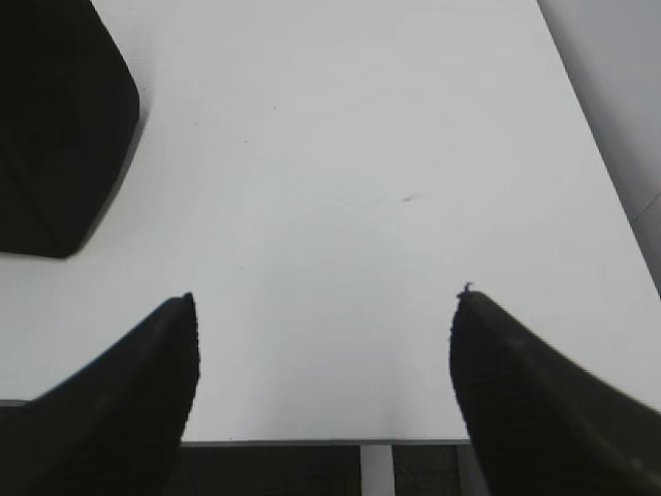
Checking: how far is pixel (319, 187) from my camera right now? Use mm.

Depth: 398 mm.

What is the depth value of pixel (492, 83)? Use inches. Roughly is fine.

19 in.

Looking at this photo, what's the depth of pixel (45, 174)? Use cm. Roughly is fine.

Somewhere near 34 cm.

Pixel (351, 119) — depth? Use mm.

About 441 mm.

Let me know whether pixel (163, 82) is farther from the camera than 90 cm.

No.

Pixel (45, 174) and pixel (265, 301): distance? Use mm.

approx 167 mm

